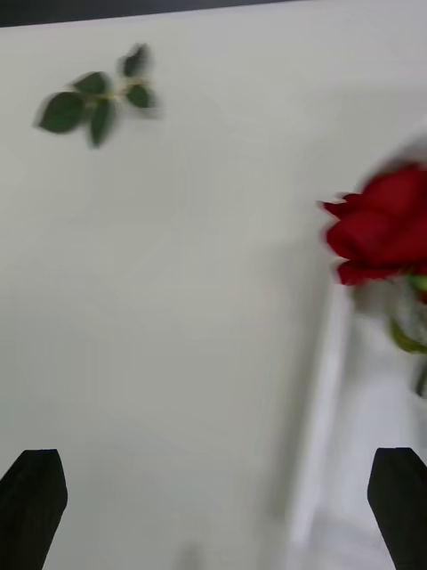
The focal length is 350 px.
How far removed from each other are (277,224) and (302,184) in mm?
44

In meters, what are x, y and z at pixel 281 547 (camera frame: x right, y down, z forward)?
(0.064, 0.230, 0.304)

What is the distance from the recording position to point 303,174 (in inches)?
13.08

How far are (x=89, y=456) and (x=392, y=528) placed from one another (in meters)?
0.347

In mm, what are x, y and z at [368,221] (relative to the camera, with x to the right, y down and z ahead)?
(108, -44, 234)

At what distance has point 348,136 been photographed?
0.324 m

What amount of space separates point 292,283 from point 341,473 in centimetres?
16.9

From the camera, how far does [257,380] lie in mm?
324

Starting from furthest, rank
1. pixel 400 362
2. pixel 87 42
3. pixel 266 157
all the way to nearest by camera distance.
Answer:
pixel 87 42 → pixel 266 157 → pixel 400 362

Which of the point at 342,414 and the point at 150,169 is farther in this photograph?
the point at 150,169

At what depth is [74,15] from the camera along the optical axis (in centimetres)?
43.8

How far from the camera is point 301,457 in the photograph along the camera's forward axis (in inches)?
12.11

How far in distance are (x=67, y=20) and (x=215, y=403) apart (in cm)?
50.8

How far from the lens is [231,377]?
33.1 centimetres

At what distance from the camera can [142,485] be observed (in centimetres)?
34.4

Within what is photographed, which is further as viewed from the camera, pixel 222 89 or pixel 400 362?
pixel 222 89

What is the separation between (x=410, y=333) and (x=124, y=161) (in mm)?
333

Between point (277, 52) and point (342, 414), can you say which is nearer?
point (342, 414)

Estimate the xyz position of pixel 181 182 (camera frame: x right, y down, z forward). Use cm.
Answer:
(-2.9, -10.9, 36.6)

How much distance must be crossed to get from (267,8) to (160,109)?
150mm

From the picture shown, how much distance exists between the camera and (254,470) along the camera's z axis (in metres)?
0.317

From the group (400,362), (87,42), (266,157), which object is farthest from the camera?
(87,42)

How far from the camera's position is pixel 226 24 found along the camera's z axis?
14.59 inches
